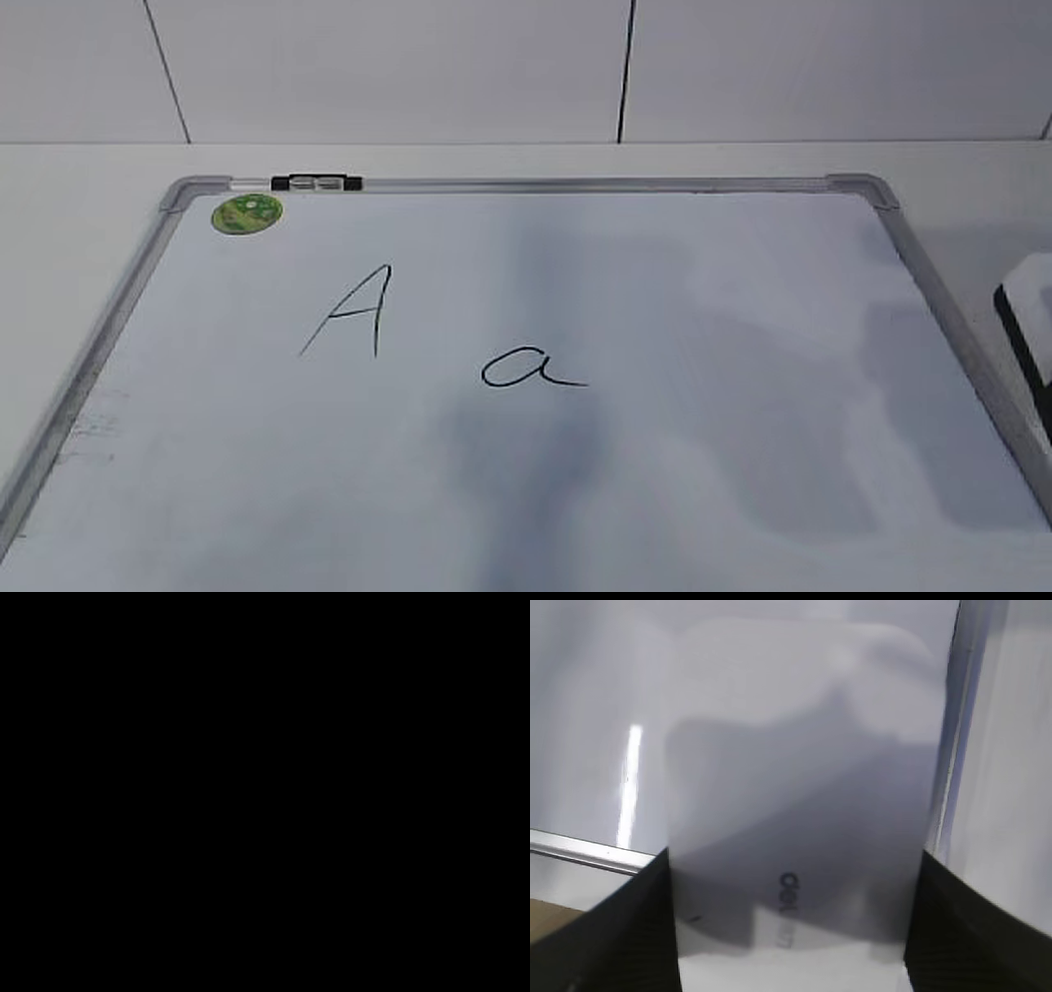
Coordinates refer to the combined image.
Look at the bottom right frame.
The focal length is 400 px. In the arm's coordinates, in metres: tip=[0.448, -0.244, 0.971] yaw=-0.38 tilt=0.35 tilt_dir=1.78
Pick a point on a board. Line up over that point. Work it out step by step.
Board: pixel (596, 723)
Spot straight below the gripper: (788, 865)
Gap right in the image ≈ -0.181 m
Gap up in the image ≈ 0.044 m
Image right, in the arm's axes = (cos(yaw), sin(yaw)) = (cos(-0.38), sin(-0.38)) = (0.929, -0.371)
Image up, in the arm's axes = (-sin(yaw), cos(yaw)) = (0.371, 0.929)
Move = gap right × image right + gap up × image up = -0.181 × (0.929, -0.371) + 0.044 × (0.371, 0.929) = (-0.152, 0.108) m
Goal = tip + move = (0.448, -0.244) + (-0.152, 0.108) = (0.296, -0.136) m
Length of the move = √((-0.152)² + 0.108²) = 0.186 m
Lined up to begin with (within 0.02 m)? 0.186 ≥ 0.02, so no
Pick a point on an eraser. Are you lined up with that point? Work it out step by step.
Eraser: pixel (799, 805)
Spot straight below the gripper: (788, 865)
Gap right in the image ≈ 0.007 m
Gap up in the image ≈ 0.024 m
Image right, in the arm's axes = (cos(yaw), sin(yaw)) = (cos(-0.38), sin(-0.38)) = (0.929, -0.371)
Image up, in the arm's axes = (-sin(yaw), cos(yaw)) = (0.371, 0.929)
Move = gap right × image right + gap up × image up = 0.007 × (0.929, -0.371) + 0.024 × (0.371, 0.929) = (0.015, 0.020) m
Goal = tip + move = (0.448, -0.244) + (0.015, 0.020) = (0.463, -0.224) m
Length of the move = √(0.015² + 0.020²) = 0.025 m
Lined up (within 0.02 m)? 0.025 ≥ 0.02, so no
